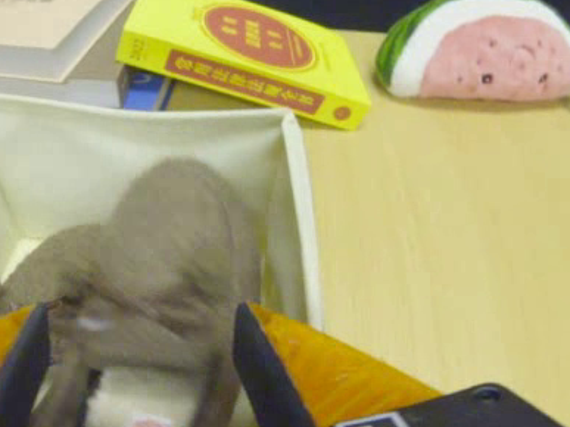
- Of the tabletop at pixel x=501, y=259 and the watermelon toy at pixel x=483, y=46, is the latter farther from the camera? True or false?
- True
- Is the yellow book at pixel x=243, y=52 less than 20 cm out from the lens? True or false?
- False
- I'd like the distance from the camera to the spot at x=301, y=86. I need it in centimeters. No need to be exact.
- About 45 cm.
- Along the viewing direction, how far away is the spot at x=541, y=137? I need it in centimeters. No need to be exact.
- Close to 54 cm.
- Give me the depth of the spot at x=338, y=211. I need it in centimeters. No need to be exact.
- 41 cm from the camera.
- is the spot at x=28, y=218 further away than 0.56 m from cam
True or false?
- False
